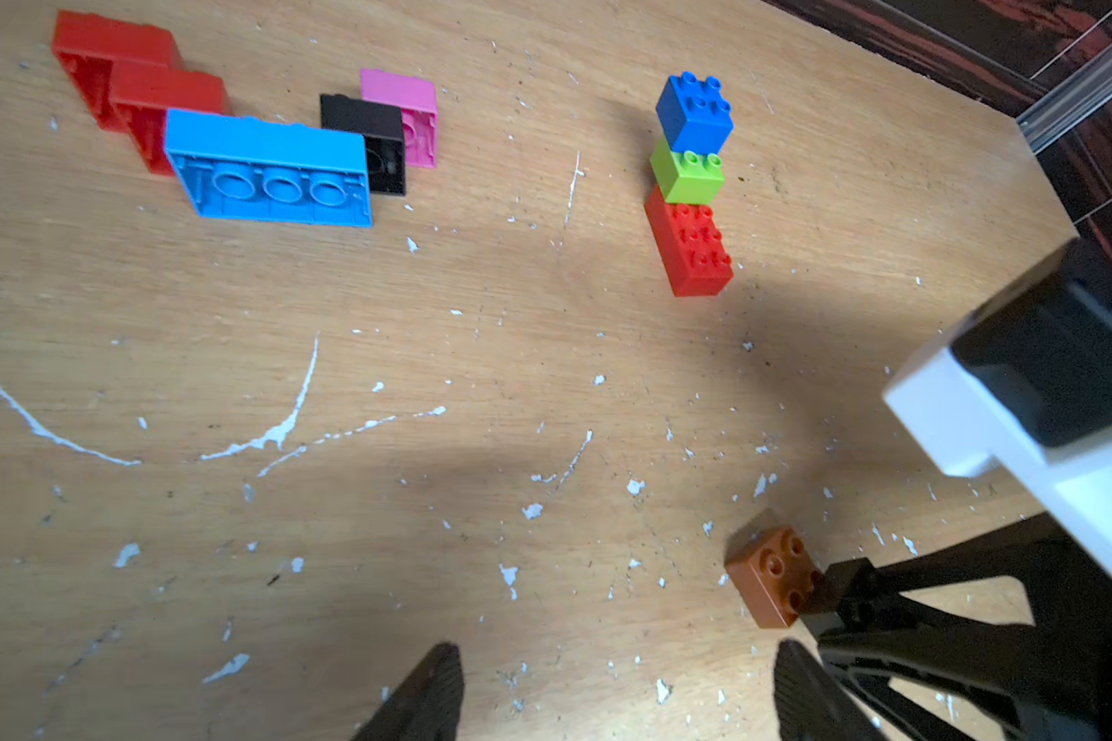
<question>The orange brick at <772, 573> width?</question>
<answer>1.4 inches</answer>
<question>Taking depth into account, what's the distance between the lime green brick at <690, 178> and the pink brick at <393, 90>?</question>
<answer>6.0 inches</answer>
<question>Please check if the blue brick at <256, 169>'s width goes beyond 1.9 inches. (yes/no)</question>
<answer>No</answer>
